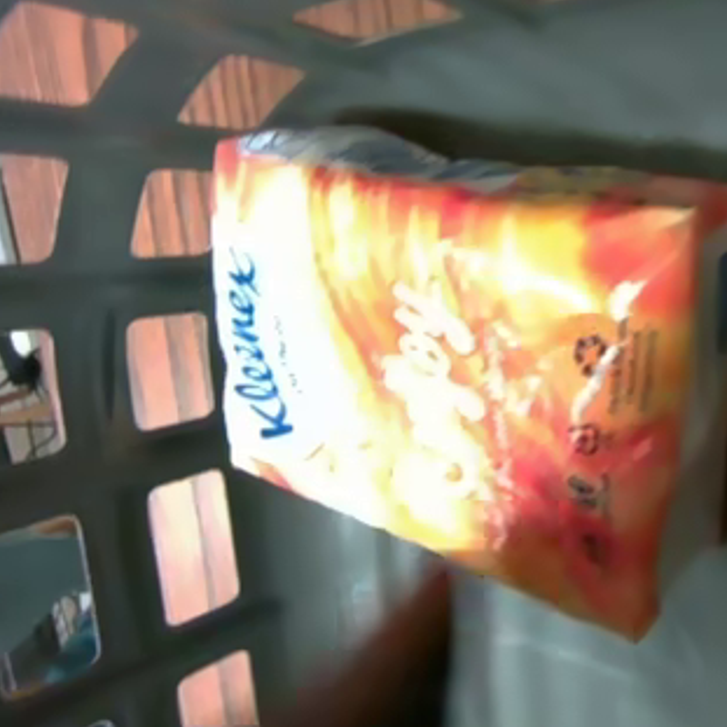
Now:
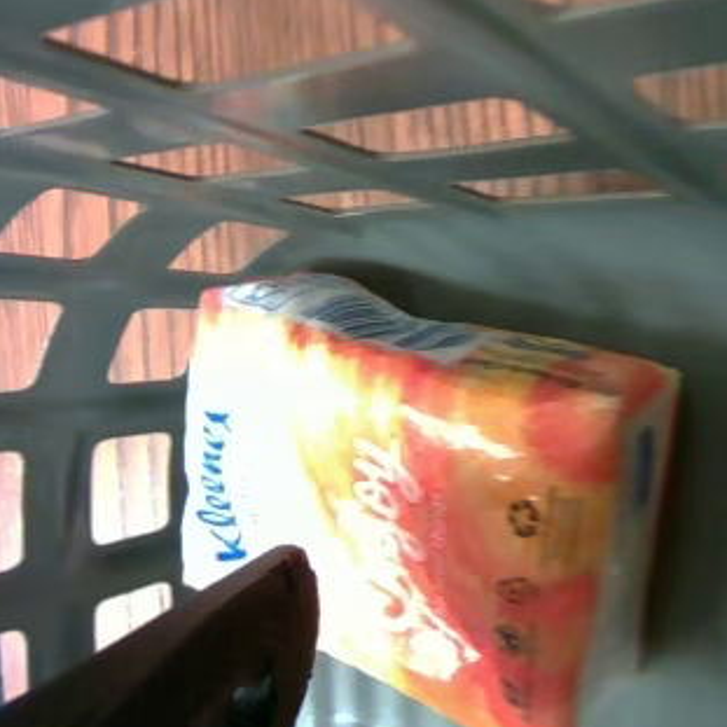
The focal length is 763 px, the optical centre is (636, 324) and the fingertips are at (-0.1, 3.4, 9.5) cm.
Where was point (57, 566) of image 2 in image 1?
[101, 452]
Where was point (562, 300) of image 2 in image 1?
[615, 128]
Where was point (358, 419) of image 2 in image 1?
[394, 263]
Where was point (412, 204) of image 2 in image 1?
[439, 16]
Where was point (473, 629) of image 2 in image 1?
[542, 487]
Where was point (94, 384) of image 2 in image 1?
[118, 257]
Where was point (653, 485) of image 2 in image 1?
out of view
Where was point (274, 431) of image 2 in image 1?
[305, 288]
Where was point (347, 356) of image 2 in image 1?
[375, 193]
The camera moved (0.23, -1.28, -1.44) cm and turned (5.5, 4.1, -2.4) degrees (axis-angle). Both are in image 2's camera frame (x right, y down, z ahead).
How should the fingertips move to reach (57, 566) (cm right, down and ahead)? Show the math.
In image 1: (101, 452)
Lens distortion: small
Without the rotation = (101, 452) rotated by (-5.5, -4.1, 2.4) degrees = (-4, 513)
Disparity in x = -4 - 57 = -61 px
Pixels from centre = -4 - 636 = -640 px
Depth = (focal length · move right - pixels from centre · move ahead) / disparity = (763 · 0.23 - (-640) · (-1.44)) / (-61) = (175.49 - 921.6) / (-61) = -746.11 / (-61) = 12.2 cm
Right of the camera = (x - centre x) · depth / focal length = (57 - 636) · 12.2 / 763 = -9.3 cm
Down from the camera = (y - centre y) · depth / focal length = (566 - 324) · 12.2 / 763 = 3.9 cm
From the fingertips = (right, down, depth) - fingertips = (-9.3, 3.9, 12.2) - (-0.1, 3.4, 9.5) = (-9.2, 0.5, 2.7) cm
Would closing now pinch that exact spot? no
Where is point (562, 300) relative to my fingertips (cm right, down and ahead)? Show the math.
In image 1: (615, 128)
Lens distortion: small
Without the rotation = (615, 128) rotated by (-5.5, -4.1, 2.4) degrees = (568, 202)
Disparity in y = 202 - 300 = -98 px
Pixels from centre = 202 - 324 = -122 px
Depth = (focal length · move down - pixels from centre · move ahead) / disparity = (763 · (-1.28) - (-122) · (-1.44)) / (-98) = (-976.64 - 175.68) / (-98) = -1152.32 / (-98) = 11.8 cm
Right of the camera = (x - centre x) · depth / focal length = (562 - 636) · 11.8 / 763 = -1.1 cm
Down from the camera = (y - centre y) · depth / focal length = (300 - 324) · 11.8 / 763 = -0.4 cm
From the fingertips = (right, down, depth) - fingertips = (-1.1, -0.4, 11.8) - (-0.1, 3.4, 9.5) = (-1.0, -3.8, 2.3) cm
Would closing now pinch that exact spot? no
